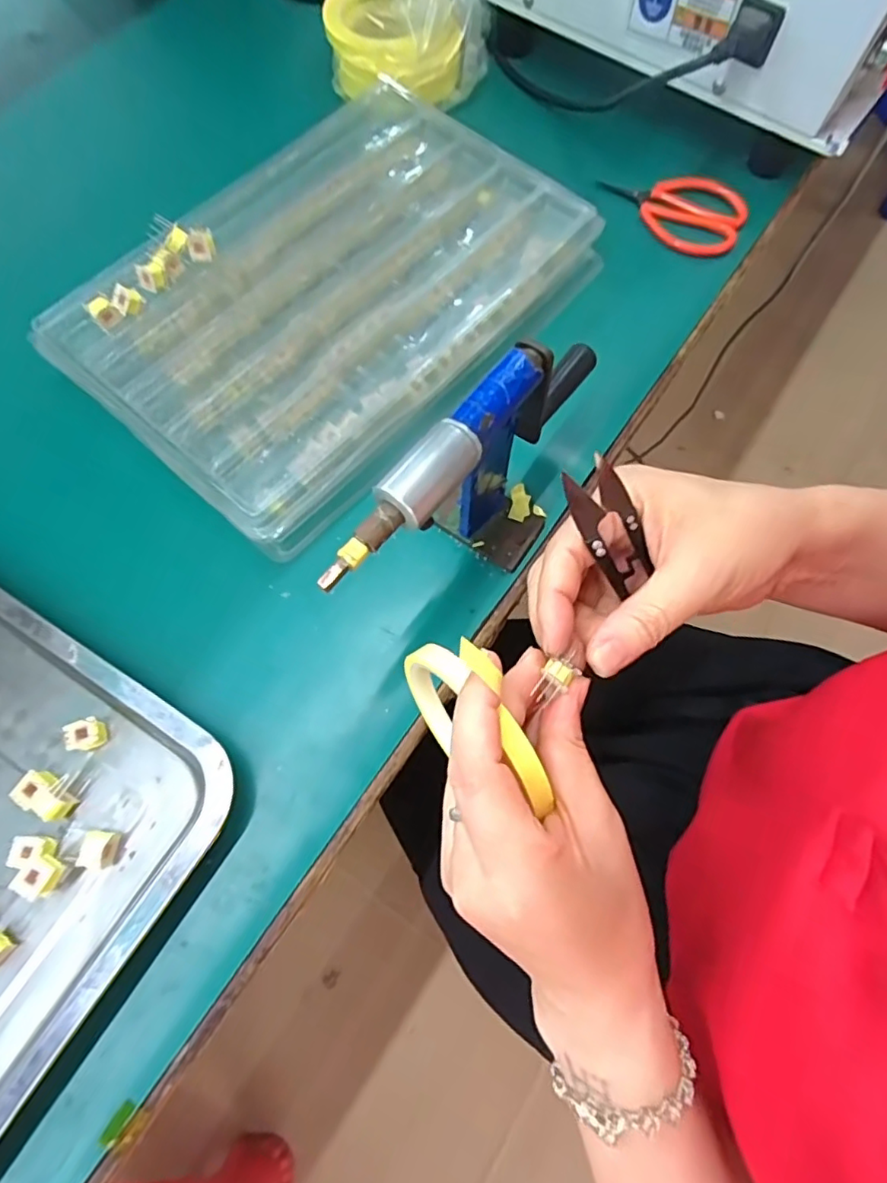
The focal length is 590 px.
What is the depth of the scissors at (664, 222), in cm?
45.4
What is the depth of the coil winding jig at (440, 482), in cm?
30.5
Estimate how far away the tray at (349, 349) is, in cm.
39.9
